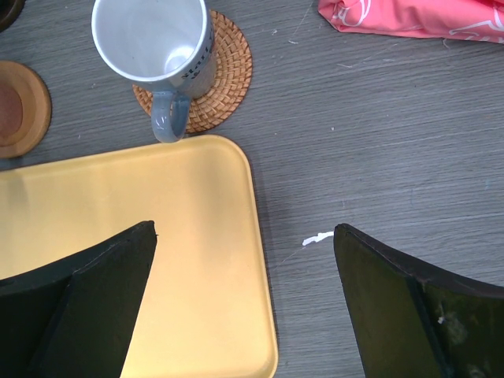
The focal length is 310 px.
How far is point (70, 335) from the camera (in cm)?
8.0
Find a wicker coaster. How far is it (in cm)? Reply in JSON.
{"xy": [210, 109], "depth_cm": 26.4}
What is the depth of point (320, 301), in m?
0.263
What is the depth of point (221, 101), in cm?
26.3
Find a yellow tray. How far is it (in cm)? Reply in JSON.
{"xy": [205, 324], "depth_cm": 27.3}
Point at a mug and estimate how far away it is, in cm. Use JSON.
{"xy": [156, 42], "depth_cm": 23.9}
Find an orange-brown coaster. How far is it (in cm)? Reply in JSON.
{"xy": [20, 80], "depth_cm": 28.1}
